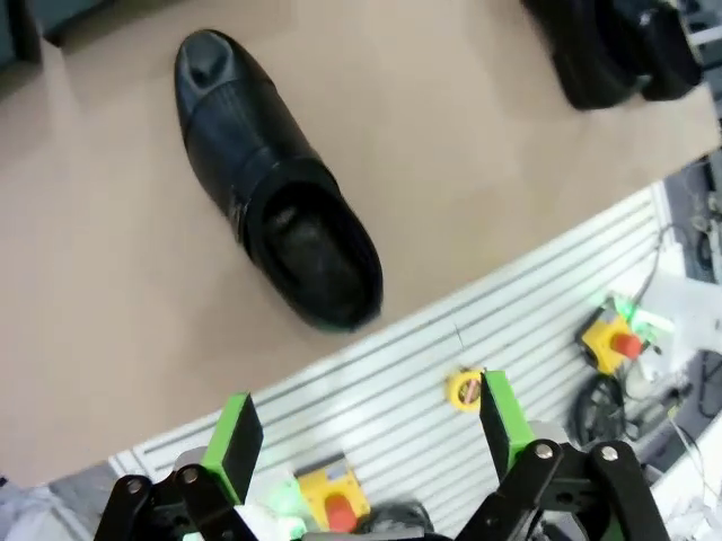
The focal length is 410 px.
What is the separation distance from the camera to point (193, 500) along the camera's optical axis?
87 millimetres

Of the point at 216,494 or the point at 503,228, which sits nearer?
the point at 216,494

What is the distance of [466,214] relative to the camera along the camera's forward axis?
0.39m

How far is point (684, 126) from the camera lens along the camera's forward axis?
1.557ft

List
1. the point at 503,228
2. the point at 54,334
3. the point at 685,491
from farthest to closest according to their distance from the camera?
the point at 685,491 > the point at 503,228 > the point at 54,334

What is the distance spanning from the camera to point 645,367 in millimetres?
645

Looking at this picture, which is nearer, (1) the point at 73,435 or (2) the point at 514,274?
(1) the point at 73,435

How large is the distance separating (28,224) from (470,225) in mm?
424

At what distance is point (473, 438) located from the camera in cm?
59.0

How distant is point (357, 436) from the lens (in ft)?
1.77

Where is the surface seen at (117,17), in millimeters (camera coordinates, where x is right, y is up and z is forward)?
(-228, 241, 276)

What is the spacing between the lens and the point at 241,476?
114 millimetres

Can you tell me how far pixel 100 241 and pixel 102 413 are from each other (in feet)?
0.53

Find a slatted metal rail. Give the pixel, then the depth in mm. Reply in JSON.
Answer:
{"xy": [428, 373], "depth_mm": 554}

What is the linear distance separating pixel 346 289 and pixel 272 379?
123mm

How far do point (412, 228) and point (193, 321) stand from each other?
0.703 ft

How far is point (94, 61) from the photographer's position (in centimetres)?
27.7

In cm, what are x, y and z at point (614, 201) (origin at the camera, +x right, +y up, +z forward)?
(31.4, 9.5, 44.2)
